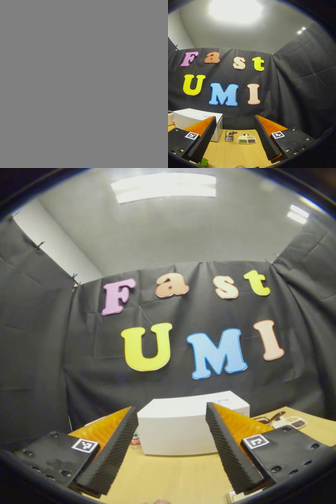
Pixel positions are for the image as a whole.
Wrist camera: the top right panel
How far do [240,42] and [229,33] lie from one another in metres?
0.51

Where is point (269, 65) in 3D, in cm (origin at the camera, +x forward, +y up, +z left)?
(115.6, 33.4, -29.0)

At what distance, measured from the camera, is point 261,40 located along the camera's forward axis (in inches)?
77.56

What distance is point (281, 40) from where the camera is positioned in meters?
1.89

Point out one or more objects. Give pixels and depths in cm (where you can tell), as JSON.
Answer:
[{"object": "small metal container", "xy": [229, 136], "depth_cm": 43.3}, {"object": "table", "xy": [234, 153]}, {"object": "microwave oven", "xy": [194, 120], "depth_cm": 35.8}]

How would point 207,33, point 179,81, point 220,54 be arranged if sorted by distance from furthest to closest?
1. point 207,33
2. point 220,54
3. point 179,81

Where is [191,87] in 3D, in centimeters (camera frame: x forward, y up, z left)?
(70.6, -5.6, 74.2)

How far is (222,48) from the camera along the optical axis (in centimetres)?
102.3

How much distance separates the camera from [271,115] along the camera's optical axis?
2.919ft

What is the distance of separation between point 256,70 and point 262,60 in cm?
24.3

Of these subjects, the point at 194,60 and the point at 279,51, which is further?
the point at 279,51

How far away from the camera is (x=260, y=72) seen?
1.09m

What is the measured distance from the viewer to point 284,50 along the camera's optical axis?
0.94 meters

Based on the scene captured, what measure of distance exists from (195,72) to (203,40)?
6.141ft

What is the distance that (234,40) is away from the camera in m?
1.92

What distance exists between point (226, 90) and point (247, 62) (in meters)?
0.56

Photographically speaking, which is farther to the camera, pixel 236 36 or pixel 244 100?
pixel 236 36

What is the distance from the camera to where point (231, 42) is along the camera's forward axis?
200.6 cm
